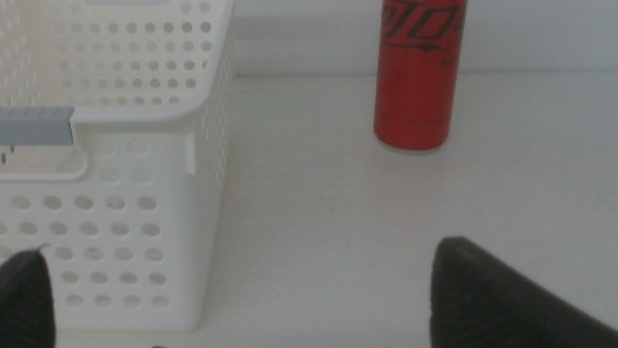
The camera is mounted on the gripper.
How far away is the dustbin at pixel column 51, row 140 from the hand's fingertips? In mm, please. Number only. 160
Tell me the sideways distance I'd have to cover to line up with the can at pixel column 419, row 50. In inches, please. 5.2 to the right
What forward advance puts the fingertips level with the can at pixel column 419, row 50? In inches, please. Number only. 12.8
